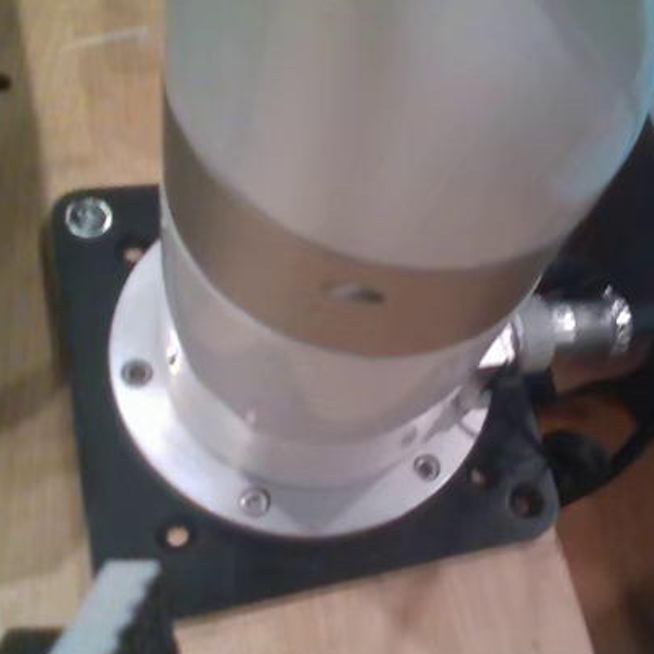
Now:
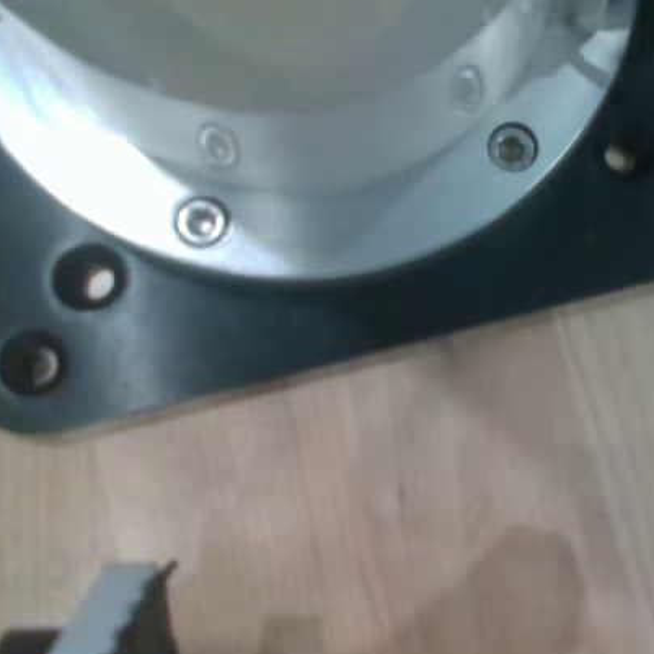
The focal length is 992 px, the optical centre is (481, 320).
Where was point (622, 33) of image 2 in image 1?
[483, 411]
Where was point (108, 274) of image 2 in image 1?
[184, 532]
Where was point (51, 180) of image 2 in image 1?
[176, 472]
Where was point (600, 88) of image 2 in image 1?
[472, 439]
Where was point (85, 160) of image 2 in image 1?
[195, 462]
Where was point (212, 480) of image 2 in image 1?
out of view
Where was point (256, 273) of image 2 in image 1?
[282, 532]
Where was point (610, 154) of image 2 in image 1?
[473, 473]
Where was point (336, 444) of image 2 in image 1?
[312, 639]
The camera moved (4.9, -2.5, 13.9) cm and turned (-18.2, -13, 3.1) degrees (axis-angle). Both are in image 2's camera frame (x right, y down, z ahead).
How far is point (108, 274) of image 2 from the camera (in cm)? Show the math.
Match in image 1: (184, 532)
Lens distortion: small
Without the rotation = (184, 532) rotated by (18.2, 13, -3.1) degrees = (425, 219)
Disparity in x = 425 - 108 = 317 px
Pixels from centre = 425 - 481 = -56 px
Depth = (focal length * move right - pixels from centre * move ahead) / disparity = (992 * 4.9 - (-56) * 13.9) / 317 = (4860.8 - (-778.4)) / 317 = 5639.2 / 317 = 17.8 cm
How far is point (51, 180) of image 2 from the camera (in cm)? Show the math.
Match in image 1: (176, 472)
Lens distortion: small
Without the rotation = (176, 472) rotated by (18.2, 13, -3.1) degrees = (411, 163)
Disparity in x = 411 - 51 = 360 px
Pixels from centre = 411 - 481 = -70 px
Depth = (focal length * move right - pixels from centre * move ahead) / disparity = (992 * 4.9 - (-70) * 13.9) / 360 = (4860.8 - (-973)) / 360 = 5833.8 / 360 = 16.2 cm
